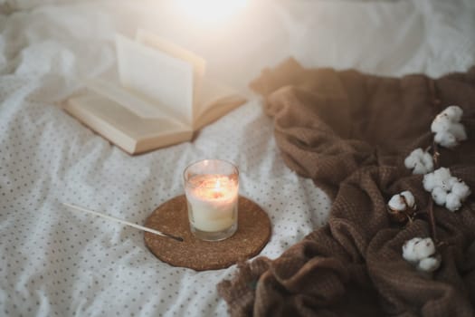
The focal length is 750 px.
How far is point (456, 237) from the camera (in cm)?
90.9
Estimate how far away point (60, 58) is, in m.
1.276
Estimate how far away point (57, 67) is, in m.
1.264
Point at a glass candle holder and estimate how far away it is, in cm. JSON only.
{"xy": [212, 198], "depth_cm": 93.6}
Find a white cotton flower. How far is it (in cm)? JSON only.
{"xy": [446, 188], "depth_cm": 95.8}
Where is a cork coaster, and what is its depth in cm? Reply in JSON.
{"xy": [206, 249], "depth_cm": 94.3}
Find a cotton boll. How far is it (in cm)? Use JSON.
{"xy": [449, 127], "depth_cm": 105.3}
